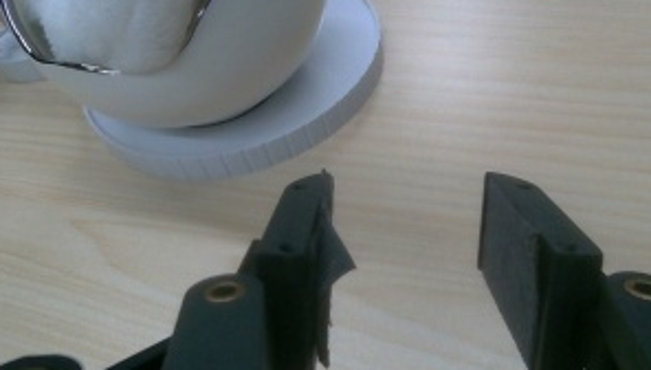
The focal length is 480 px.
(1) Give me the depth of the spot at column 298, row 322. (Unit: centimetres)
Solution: The range from the camera to the spot at column 298, row 322 is 7.7 centimeters.
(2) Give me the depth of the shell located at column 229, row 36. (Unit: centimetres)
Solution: The range from the camera to the shell located at column 229, row 36 is 17.6 centimeters.
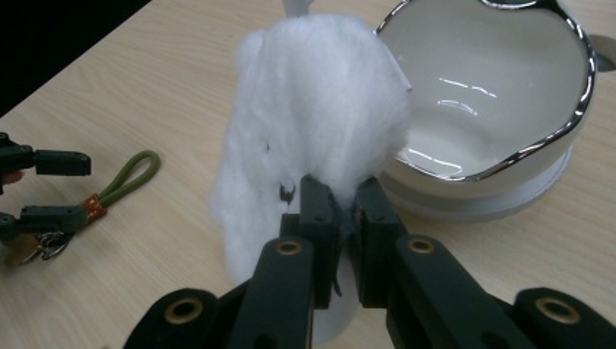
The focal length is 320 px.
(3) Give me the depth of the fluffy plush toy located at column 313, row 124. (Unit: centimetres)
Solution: The range from the camera to the fluffy plush toy located at column 313, row 124 is 9.6 centimeters.
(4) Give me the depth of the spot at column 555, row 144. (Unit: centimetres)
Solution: The range from the camera to the spot at column 555, row 144 is 15.6 centimeters.
